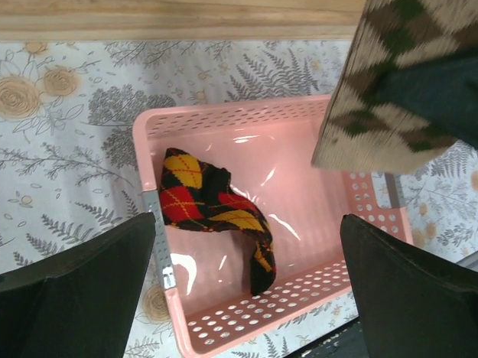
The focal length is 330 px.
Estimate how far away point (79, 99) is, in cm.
31.9
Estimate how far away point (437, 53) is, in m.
0.14
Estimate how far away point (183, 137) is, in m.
0.36
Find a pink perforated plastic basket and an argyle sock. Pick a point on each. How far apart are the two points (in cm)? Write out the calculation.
Pink perforated plastic basket: at (252, 138), depth ≈ 40.2 cm
Argyle sock: at (203, 208), depth ≈ 32.4 cm
Difference in the image plane ≈ 9.2 cm
Depth difference = 40.2 − 32.4 = 7.8 cm
Straight-line distance = √(difference in the image plane² + depth difference²) = √(9.2² + 7.8²) = 12.1 cm
